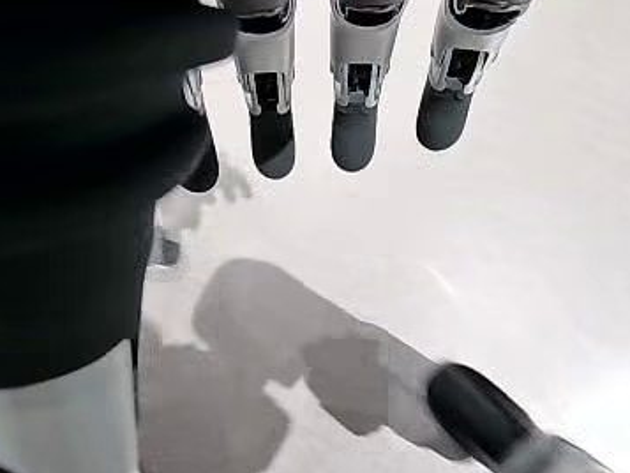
Q: The spot at pixel (482, 438) vs the spot at pixel (315, 18), which is nearer the lens?
A: the spot at pixel (482, 438)
Q: Any idea how far the spot at pixel (482, 438) is from the spot at pixel (315, 18)? Roughly is fine. Write numbers in words.
A: fifty-six centimetres
Q: Would the spot at pixel (212, 80) be more than 110 centimetres from the camera in this shot? (yes/no)
A: no
Q: how far apart the spot at pixel (212, 80) and the spot at pixel (322, 23)
Roughly is fine. Write numbers in words.
A: sixteen centimetres
Q: In this picture, how far from the camera is the spot at pixel (322, 23)? Roughly is fine. Write numbers in words.
A: seventy-four centimetres
